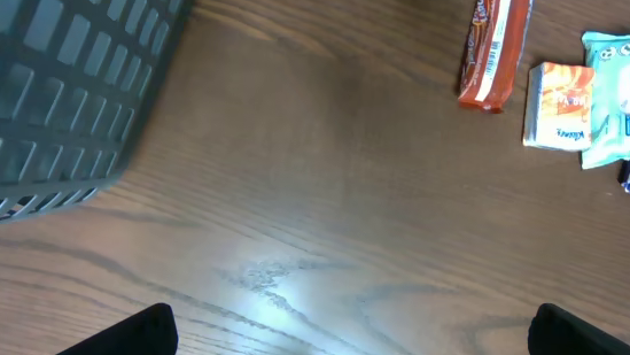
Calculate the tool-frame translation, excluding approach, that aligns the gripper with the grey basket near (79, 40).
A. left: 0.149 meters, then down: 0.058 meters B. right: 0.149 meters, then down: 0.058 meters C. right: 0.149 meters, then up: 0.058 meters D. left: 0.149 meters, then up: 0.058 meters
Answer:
D
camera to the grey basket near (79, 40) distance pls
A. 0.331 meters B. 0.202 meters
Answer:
B
